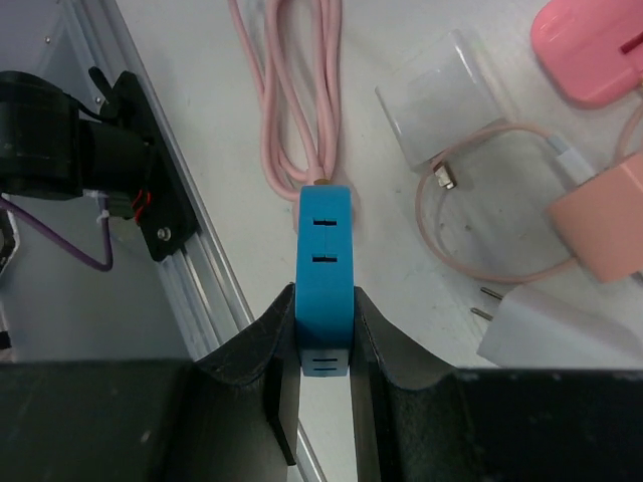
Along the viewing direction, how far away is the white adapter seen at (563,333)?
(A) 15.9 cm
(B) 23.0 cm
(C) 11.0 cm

A

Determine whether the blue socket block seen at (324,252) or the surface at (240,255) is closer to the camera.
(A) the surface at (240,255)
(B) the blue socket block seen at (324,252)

B

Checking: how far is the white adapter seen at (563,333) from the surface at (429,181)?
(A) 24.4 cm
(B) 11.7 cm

B

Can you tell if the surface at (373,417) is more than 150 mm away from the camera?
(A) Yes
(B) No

B

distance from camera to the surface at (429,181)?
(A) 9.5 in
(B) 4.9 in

A

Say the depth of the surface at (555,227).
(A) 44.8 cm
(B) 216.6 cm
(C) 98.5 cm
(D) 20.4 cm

D

